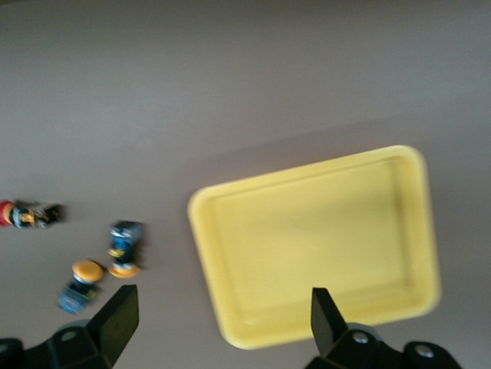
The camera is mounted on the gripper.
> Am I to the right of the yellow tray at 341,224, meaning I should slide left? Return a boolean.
False
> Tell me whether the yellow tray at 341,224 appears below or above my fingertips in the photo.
In the photo, the yellow tray at 341,224 is above the fingertips.
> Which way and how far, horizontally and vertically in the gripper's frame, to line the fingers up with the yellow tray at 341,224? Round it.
Shift 16 centimetres right and 3 centimetres down.
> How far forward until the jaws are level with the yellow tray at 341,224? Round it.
The yellow tray at 341,224: 28 centimetres.
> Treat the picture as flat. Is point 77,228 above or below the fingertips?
Point 77,228 appears above the fingertips in the picture.
